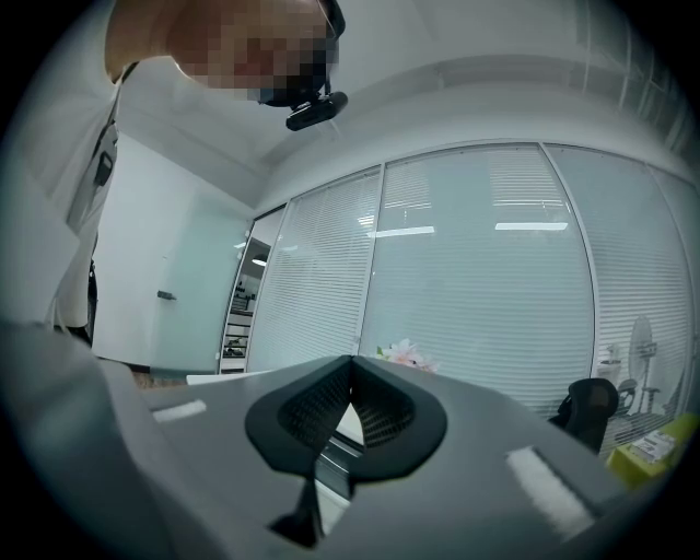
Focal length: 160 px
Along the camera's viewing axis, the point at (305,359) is 37.5 inches out.
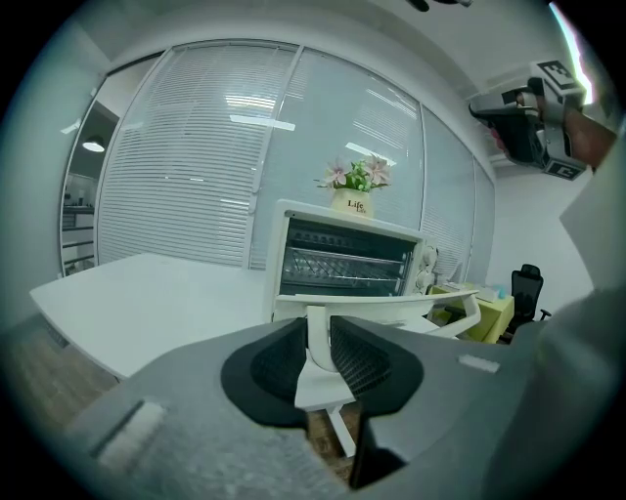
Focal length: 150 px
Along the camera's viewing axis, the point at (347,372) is 3.3 inches out.
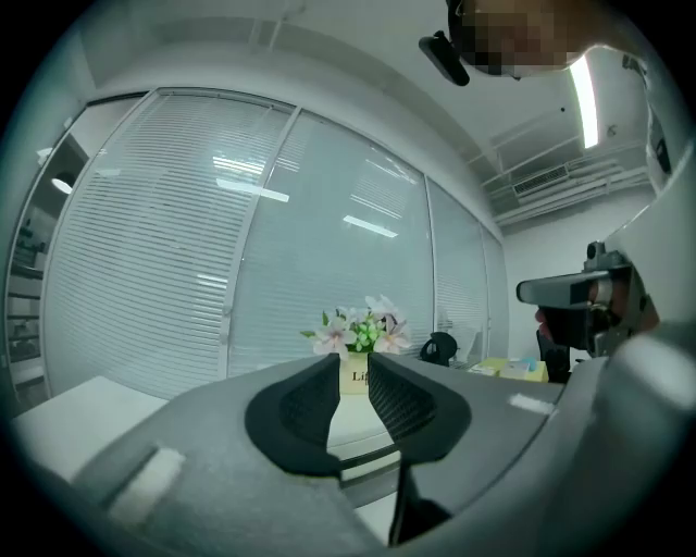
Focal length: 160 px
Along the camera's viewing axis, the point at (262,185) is 23.6 inches out.
